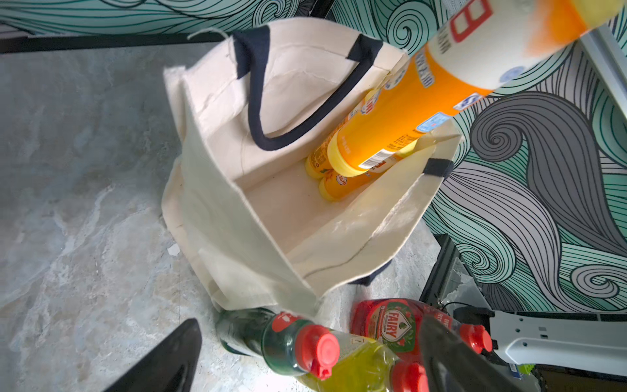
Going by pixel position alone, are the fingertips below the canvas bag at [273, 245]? yes
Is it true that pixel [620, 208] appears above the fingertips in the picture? yes
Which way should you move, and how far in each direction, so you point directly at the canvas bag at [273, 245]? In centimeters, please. 1.9 centimetres left, then 1.7 centimetres up
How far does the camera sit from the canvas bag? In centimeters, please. around 11.4 centimetres
